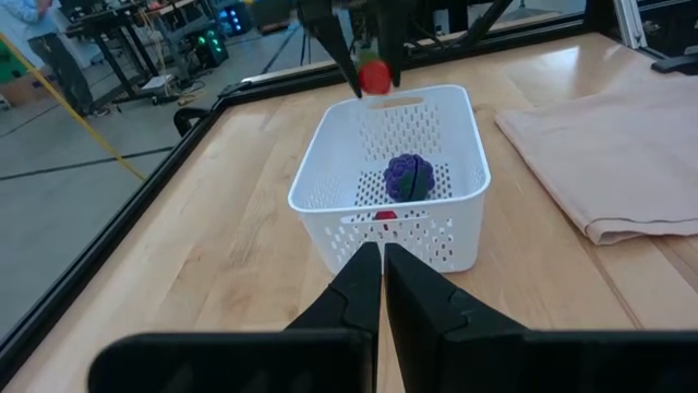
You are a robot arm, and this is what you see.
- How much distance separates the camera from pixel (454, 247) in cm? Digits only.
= 25.4
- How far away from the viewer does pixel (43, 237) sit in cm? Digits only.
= 206.9
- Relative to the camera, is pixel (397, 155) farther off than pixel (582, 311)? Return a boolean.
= true
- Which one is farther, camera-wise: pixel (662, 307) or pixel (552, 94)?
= pixel (552, 94)
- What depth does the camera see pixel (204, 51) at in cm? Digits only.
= 380.1
